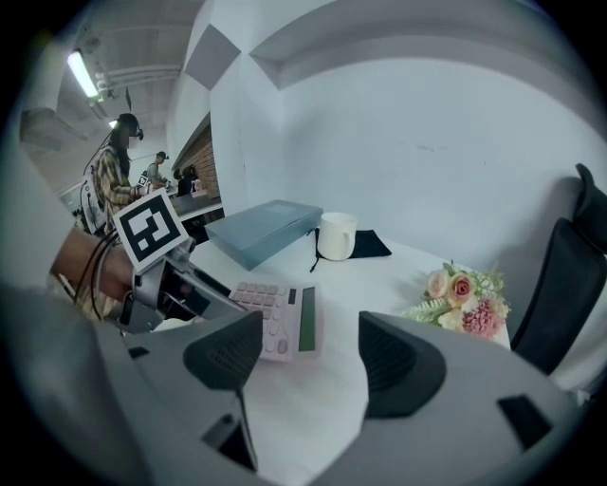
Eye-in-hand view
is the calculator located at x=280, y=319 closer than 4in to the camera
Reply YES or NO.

NO

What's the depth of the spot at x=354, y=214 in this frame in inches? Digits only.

20

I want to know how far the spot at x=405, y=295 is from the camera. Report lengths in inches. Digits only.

9

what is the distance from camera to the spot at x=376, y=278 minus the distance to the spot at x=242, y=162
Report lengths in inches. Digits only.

-9

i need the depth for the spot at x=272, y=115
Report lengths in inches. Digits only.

20

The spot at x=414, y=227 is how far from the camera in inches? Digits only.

15

